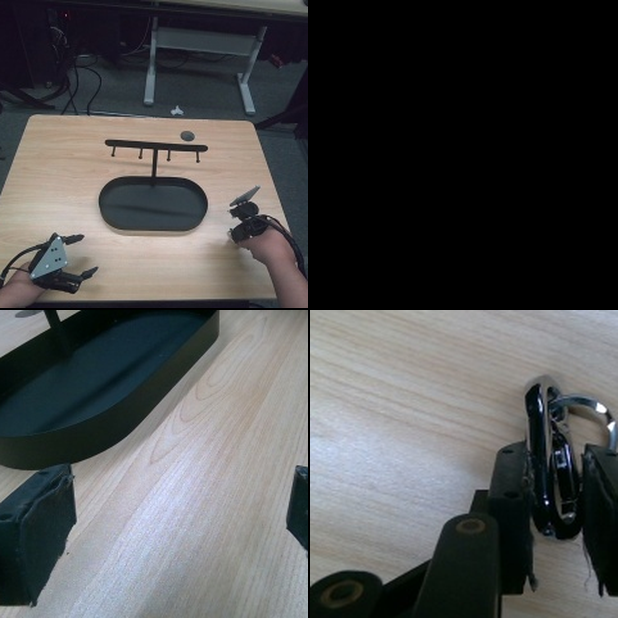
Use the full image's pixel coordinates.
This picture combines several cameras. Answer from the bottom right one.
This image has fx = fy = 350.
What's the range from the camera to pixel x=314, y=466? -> Around 5 inches.
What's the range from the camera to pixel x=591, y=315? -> Around 4 inches.
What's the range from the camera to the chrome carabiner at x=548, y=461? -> Around 3 inches.
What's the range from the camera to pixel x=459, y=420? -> Around 4 inches.
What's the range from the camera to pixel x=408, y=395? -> Around 5 inches.
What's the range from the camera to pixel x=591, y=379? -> Around 4 inches.
